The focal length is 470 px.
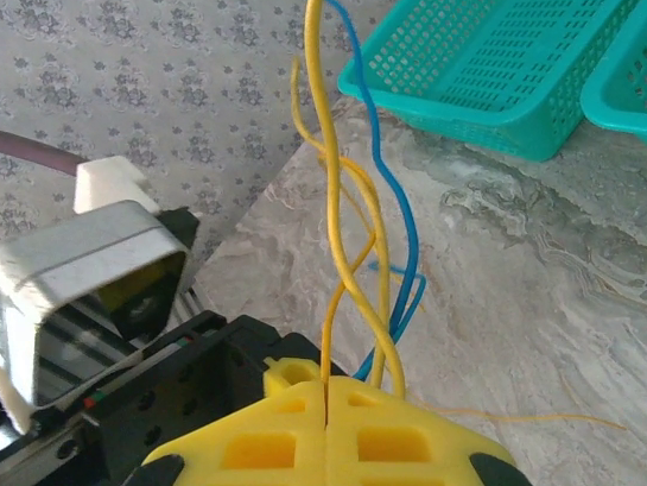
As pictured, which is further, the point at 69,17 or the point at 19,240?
the point at 69,17

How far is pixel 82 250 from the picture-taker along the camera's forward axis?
0.107 m

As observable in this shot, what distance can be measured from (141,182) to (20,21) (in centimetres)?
54.5

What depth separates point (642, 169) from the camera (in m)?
0.366

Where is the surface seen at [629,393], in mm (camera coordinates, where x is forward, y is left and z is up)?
(300, -197, -97)

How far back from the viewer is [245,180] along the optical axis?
2.475 ft

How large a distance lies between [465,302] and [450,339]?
0.035 metres

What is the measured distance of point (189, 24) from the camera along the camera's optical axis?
0.621 metres

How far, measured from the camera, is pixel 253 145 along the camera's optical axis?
0.738 metres

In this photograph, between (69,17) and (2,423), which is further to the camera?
(69,17)

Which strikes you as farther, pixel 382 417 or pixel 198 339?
pixel 198 339

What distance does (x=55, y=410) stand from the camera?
0.141 metres

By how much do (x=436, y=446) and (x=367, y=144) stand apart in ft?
1.858

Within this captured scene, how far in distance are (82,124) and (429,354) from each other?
1.714 ft

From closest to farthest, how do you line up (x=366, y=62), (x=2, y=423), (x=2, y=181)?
1. (x=2, y=423)
2. (x=366, y=62)
3. (x=2, y=181)

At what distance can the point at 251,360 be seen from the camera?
0.167m

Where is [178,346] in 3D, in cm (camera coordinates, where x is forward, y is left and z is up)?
(17.1, 5.3, -3.8)

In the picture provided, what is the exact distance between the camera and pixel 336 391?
85 millimetres

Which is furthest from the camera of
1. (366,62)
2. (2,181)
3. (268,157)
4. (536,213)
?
(268,157)

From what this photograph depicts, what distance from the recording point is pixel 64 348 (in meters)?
0.123

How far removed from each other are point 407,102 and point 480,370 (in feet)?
0.783

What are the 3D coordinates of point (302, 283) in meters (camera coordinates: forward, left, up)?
(0.548, 0.025, -0.047)

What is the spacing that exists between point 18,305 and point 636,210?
40.1 centimetres
